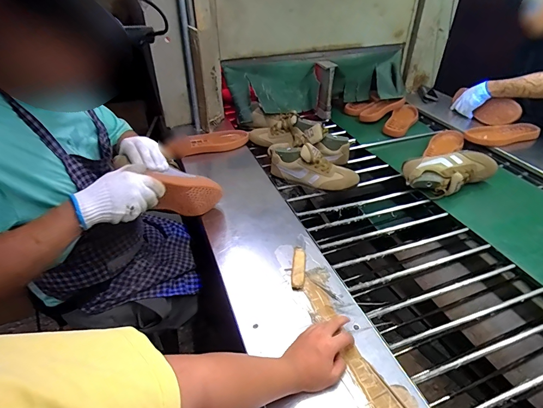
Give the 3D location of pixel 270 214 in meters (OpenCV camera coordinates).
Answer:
(-0.002, 0.027, 0.905)

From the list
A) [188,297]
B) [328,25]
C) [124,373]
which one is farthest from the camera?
[328,25]

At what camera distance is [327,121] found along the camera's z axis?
1422 mm

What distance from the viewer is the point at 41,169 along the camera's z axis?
0.658 metres

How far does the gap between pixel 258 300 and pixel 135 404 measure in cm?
43.0

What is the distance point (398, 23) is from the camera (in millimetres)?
1380

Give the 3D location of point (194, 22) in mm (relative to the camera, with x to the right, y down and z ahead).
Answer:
(-248, -589, 1078)

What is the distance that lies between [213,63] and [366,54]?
64.4cm

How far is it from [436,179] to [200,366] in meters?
0.878

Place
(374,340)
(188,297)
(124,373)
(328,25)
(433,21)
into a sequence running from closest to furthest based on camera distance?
(124,373), (374,340), (188,297), (328,25), (433,21)

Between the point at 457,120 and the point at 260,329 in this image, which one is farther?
the point at 457,120

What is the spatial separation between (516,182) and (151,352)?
1.177 meters

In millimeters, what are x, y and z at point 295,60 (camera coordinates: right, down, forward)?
(95, -573, 1327)

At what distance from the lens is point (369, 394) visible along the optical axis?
0.535 metres

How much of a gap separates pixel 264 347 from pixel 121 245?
46.5cm

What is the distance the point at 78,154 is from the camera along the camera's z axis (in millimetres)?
765

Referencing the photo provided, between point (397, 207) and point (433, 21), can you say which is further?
point (433, 21)

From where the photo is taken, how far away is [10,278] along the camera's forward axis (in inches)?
21.97

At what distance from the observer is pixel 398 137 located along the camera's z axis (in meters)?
1.309

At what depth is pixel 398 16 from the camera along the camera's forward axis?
136.0 centimetres

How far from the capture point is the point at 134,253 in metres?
0.883

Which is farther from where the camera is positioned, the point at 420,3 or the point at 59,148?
the point at 420,3

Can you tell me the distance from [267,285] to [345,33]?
1.093 meters
